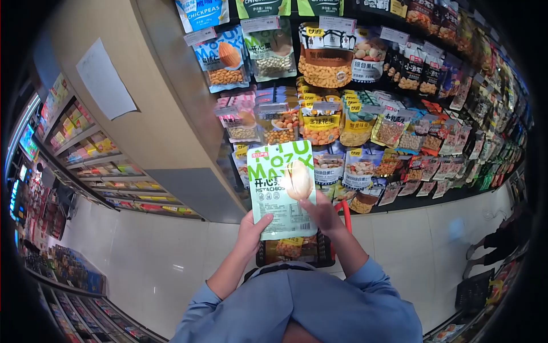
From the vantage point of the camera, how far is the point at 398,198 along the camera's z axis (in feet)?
4.048

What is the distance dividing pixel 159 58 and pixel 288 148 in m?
0.428

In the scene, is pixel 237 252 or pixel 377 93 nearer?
pixel 237 252

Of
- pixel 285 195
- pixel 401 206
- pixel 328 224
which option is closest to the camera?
pixel 328 224

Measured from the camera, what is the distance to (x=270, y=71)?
599 mm

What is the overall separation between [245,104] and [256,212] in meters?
0.442

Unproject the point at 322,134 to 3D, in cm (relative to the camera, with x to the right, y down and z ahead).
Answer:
(21.9, -14.9, 74.1)

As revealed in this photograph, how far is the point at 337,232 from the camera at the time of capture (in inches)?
14.65

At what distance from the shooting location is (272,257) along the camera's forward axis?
1.098 meters

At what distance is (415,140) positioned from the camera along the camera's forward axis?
0.661 m

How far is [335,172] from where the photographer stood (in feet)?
3.327

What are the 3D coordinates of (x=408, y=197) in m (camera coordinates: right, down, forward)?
(1.221, 0.259, 1.206)

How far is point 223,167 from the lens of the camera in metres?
0.964

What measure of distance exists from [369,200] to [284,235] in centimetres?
98.9

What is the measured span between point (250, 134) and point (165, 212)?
4.177 feet

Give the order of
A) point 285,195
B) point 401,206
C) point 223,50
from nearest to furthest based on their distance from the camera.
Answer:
1. point 285,195
2. point 223,50
3. point 401,206

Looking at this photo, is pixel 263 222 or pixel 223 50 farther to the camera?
pixel 223 50

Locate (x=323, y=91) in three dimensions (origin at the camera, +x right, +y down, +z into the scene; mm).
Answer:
(207, -317, 650)

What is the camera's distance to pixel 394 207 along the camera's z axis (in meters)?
1.282

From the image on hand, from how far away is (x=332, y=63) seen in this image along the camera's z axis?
48.3 cm

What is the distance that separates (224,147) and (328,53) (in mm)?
691

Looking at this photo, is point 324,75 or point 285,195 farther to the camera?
point 324,75

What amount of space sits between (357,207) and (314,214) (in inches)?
41.69
